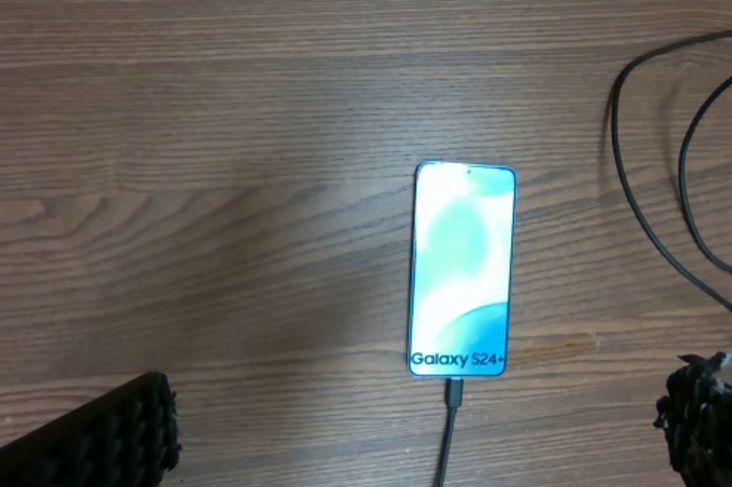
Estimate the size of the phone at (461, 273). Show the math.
Physical span ≈ 15.6 cm
Endpoints: (456, 376), (467, 164)
Apparent span = √((467 − 456)² + (376 − 164)²) = 212 px
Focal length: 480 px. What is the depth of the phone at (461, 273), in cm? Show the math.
Depth = focal length × physical span ÷ apparent span = 480 × 15.6 ÷ 212 = 35.3 cm
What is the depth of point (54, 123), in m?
0.318
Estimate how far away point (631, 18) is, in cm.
37.8
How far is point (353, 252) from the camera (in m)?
0.351
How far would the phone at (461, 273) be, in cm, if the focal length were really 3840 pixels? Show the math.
Depth = focal length × physical span ÷ apparent span = 3840 × 15.6 ÷ 212 = 282.6 cm
